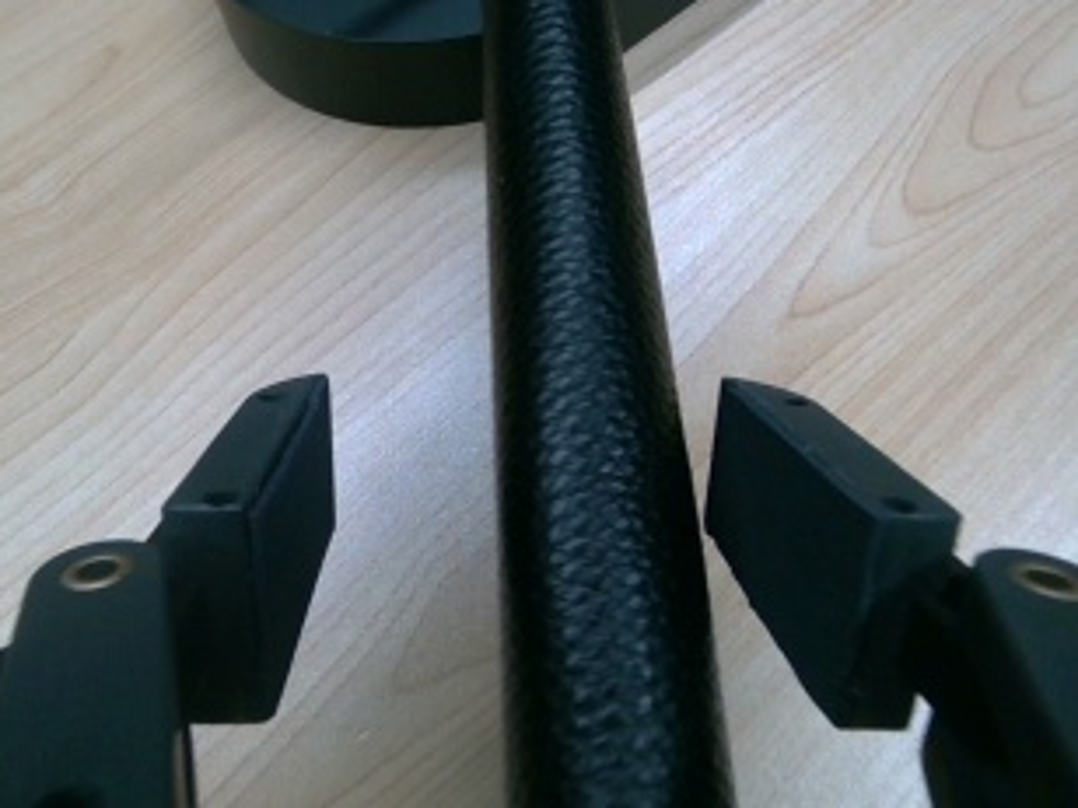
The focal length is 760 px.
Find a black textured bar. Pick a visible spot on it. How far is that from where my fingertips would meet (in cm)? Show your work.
Where the fingertips would meet: pixel (516, 439), depth ≈ 11.4 cm
Black textured bar: pixel (607, 652), depth ≈ 7.8 cm
Ahead = object depth - fingertip depth = 7.8 - 11.4 = -3.6 cm
Right of the fingertips ≈ 0.6 cm
Down from the fingertips ≈ 2.0 cm
Distance = √(ahead² + right² + down²) = √((-3.6)² + 0.6² + 2.0²) = 4.2 cm
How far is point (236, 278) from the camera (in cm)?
20.9
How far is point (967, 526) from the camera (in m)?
0.161
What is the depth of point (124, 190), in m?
0.227
